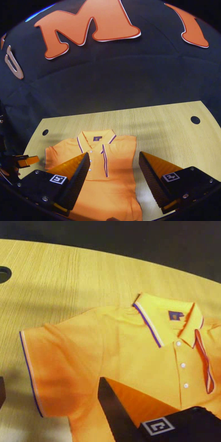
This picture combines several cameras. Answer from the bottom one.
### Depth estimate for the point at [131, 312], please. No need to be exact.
37 cm

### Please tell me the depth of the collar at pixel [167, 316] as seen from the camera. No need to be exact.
40 cm

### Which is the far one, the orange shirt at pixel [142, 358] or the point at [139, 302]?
the point at [139, 302]

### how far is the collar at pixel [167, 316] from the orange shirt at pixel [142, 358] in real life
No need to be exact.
14 cm

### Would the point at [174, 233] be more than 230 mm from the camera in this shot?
yes

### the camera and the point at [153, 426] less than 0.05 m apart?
no

